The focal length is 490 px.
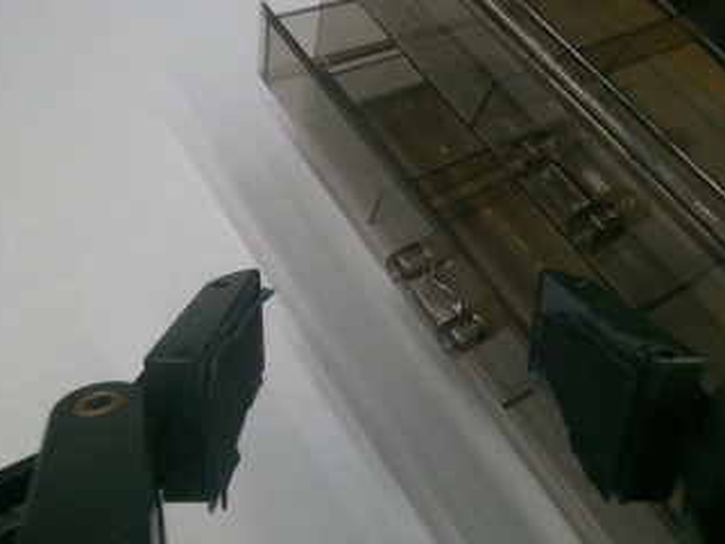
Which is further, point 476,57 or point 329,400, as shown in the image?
point 329,400

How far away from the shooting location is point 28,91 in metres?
0.211

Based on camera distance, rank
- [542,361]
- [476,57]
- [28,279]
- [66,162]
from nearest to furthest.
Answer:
[542,361] → [476,57] → [28,279] → [66,162]

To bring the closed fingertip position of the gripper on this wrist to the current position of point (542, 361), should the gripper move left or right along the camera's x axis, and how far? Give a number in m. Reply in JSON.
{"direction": "right", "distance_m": 0.027}

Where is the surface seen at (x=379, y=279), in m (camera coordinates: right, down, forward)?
(0.007, 0.003, 0.201)

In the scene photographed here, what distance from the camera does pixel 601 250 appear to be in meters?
0.128

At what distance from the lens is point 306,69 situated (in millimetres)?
157

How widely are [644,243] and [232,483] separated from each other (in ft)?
0.448

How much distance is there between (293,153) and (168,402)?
0.176 meters

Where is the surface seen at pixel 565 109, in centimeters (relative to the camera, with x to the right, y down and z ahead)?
(5.0, -4.0, 12.2)

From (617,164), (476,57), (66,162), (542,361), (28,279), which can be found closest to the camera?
(542,361)

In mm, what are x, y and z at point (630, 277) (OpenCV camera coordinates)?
(68, 1, 126)

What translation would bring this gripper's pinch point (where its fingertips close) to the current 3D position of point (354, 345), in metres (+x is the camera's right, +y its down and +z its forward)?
(-0.010, 0.021, 0.073)

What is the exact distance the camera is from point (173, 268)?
0.185 m

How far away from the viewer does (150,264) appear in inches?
7.27

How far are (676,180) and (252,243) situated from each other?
14.4cm

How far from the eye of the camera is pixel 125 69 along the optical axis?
228 millimetres

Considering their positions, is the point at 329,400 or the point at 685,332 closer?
the point at 685,332

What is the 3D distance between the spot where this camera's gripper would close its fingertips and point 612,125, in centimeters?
6.4

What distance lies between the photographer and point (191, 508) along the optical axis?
0.491 feet

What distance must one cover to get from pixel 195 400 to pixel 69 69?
0.733ft

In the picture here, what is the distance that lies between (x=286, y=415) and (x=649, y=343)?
125 millimetres

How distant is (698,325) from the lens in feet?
0.386

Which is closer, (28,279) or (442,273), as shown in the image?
(442,273)

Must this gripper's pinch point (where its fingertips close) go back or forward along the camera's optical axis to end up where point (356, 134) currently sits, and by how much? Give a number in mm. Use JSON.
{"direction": "forward", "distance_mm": 39}

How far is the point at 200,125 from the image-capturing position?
220 mm
